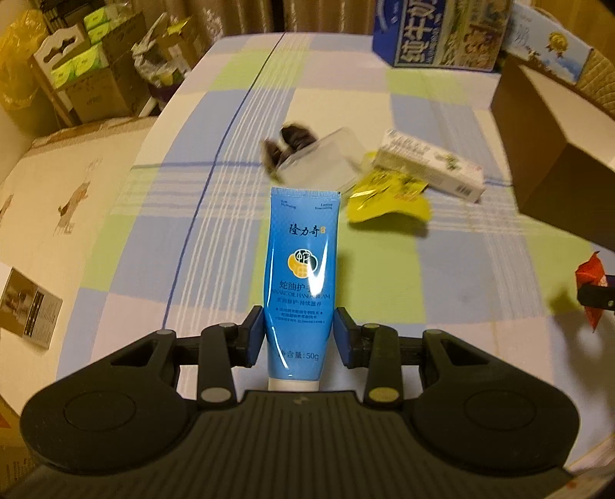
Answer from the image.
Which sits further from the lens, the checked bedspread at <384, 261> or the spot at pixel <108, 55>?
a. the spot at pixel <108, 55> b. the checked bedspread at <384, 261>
a.
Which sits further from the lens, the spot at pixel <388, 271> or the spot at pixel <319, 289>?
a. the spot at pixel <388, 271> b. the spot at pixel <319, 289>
a.
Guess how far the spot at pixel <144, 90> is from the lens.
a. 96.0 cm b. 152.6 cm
a.
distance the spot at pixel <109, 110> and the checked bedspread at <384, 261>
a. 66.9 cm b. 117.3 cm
b.
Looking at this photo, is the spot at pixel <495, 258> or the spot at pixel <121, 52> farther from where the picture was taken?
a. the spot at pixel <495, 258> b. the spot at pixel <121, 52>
b.
